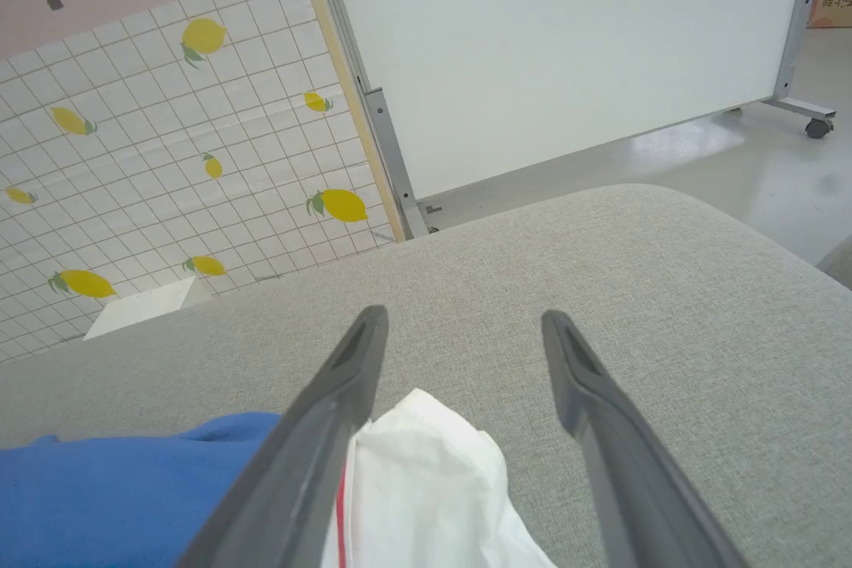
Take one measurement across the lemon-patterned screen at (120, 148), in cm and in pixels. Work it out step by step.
Actual size ≈ 49.2 cm
Endpoints: (84, 31), (162, 284)
Size in pixels = √((162 - 84)² + (284 - 31)²) = 265 px
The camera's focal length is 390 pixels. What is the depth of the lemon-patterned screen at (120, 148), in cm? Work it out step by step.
Distance = focal length · actual size / size in pixels = 390 · 49.2 / 265 = 72.4 cm
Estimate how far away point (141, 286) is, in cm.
85.5
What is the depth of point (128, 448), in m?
0.215
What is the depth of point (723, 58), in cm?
100.1
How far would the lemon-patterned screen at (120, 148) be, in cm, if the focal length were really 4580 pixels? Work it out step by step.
Distance = focal length · actual size / size in pixels = 4580 · 49.2 / 265 = 850.3 cm
